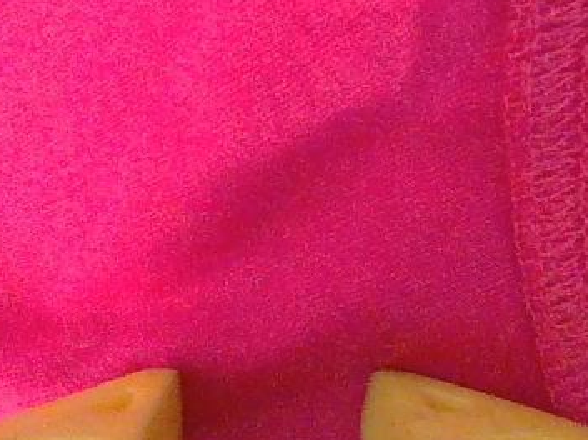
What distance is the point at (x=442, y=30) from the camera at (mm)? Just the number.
70

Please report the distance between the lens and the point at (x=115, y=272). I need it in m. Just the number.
0.088

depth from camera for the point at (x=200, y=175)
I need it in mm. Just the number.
79

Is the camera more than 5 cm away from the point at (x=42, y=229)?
Yes

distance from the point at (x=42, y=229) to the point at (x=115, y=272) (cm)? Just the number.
1.1

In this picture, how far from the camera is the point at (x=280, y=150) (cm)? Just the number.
7.7

